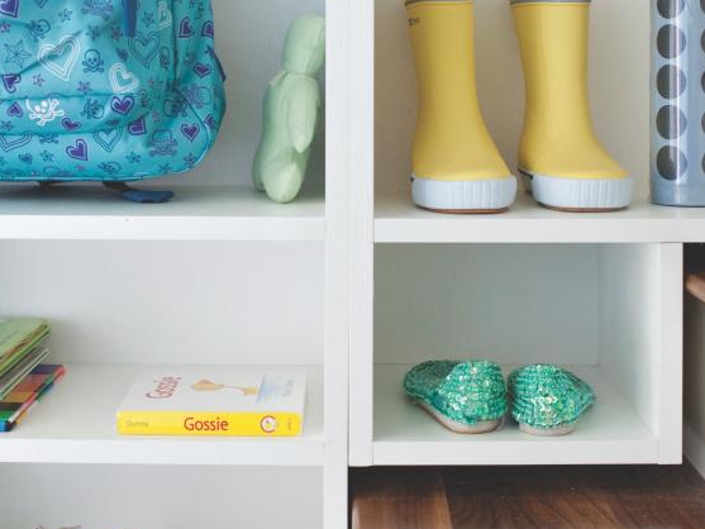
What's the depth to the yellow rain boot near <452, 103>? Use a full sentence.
Relative to the camera, the yellow rain boot near <452, 103> sits at a depth of 1.22 metres.

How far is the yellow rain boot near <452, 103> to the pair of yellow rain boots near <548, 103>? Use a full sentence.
The distance separating the yellow rain boot near <452, 103> and the pair of yellow rain boots near <548, 103> is roughly 0.09 metres.

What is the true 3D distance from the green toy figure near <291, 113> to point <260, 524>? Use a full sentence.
The segment joining the green toy figure near <291, 113> and point <260, 524> has a length of 0.44 metres.

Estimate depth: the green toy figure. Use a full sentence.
Looking through the camera, the green toy figure is about 1.21 metres away.

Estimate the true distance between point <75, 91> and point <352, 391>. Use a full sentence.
The 3D distance between point <75, 91> and point <352, 391> comes to 0.34 metres.

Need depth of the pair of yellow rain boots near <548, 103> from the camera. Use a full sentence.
The camera sees the pair of yellow rain boots near <548, 103> at a depth of 1.22 metres.

